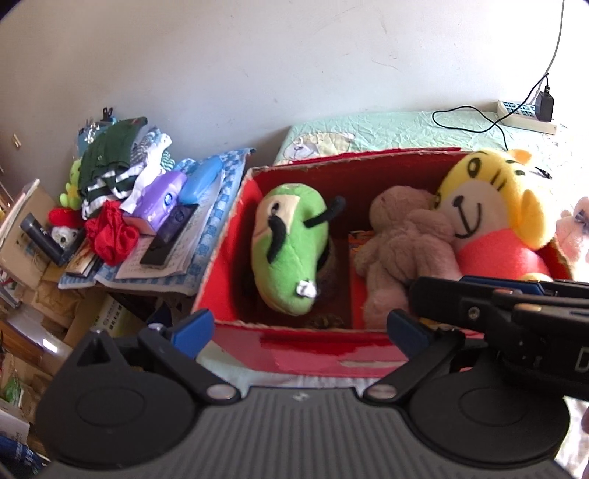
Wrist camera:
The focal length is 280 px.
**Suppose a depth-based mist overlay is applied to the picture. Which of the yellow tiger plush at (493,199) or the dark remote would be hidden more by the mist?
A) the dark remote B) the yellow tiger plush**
A

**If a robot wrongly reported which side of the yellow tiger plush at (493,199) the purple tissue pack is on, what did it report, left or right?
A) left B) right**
B

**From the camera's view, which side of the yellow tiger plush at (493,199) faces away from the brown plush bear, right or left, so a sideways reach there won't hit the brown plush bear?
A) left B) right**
B

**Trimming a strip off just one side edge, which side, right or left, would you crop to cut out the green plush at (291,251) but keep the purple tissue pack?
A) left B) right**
B

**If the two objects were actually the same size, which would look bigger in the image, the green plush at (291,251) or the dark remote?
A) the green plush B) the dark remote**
A

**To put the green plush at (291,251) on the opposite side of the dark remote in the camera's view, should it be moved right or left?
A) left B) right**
A

